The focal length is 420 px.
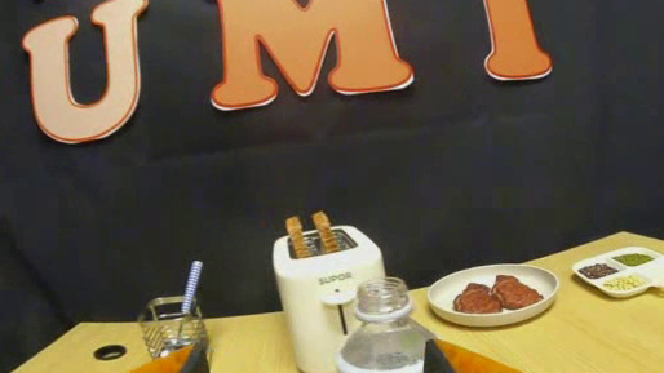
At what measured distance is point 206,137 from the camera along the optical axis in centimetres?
67.1

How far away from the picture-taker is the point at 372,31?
68.1cm

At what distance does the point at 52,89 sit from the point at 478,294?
0.84m

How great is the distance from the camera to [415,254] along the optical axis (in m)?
0.71

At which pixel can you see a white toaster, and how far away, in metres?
[326, 298], 0.402 metres

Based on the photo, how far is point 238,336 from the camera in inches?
22.86

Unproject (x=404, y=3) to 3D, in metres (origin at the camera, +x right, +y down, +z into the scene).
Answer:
(0.134, -0.377, 0.690)

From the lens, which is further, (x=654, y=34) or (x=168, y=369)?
(x=654, y=34)

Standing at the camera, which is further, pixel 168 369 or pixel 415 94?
pixel 415 94

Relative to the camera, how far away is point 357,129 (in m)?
0.69

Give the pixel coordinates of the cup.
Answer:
(173, 327)

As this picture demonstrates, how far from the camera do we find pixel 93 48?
26.16 inches

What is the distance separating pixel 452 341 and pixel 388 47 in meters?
0.54

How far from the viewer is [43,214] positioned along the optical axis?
2.216 ft

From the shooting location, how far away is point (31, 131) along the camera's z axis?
2.178 ft

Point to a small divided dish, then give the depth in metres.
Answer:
(628, 271), 0.522 metres

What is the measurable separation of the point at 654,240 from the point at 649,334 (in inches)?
16.01

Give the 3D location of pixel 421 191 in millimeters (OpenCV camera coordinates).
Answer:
(151, 11, 703)

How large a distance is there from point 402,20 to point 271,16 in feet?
0.75
